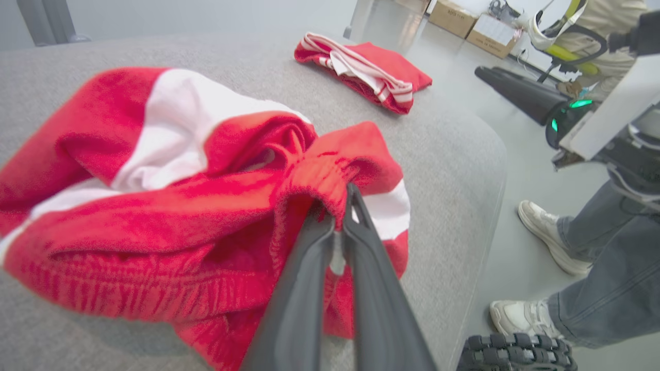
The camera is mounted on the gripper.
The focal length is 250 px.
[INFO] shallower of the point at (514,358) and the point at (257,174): The point at (257,174).
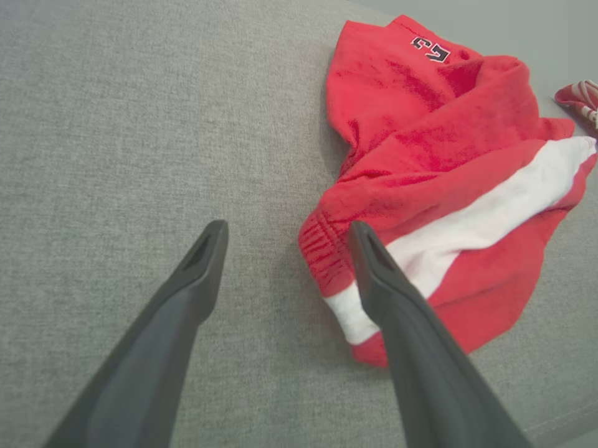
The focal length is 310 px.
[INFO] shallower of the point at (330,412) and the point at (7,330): The point at (7,330).
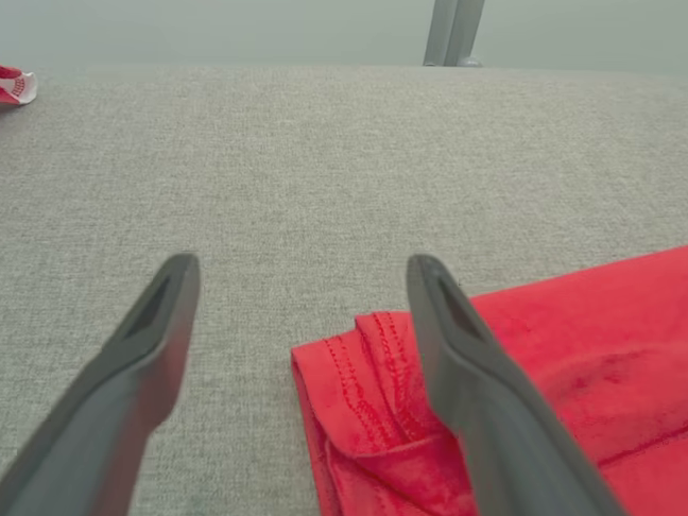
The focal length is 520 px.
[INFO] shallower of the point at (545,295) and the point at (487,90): The point at (545,295).
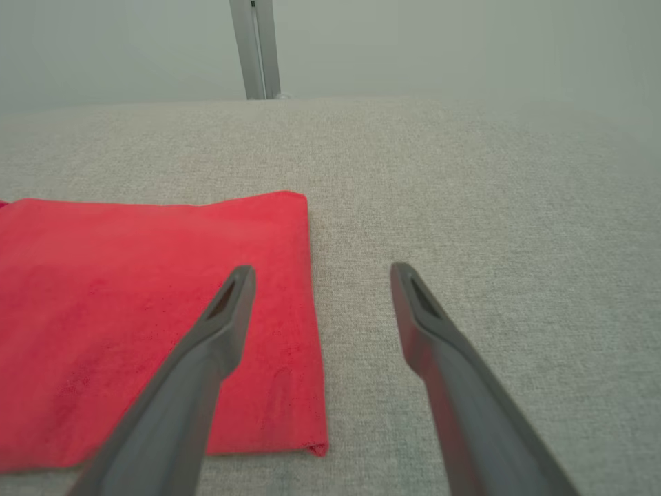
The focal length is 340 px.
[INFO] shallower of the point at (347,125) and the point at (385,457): The point at (385,457).
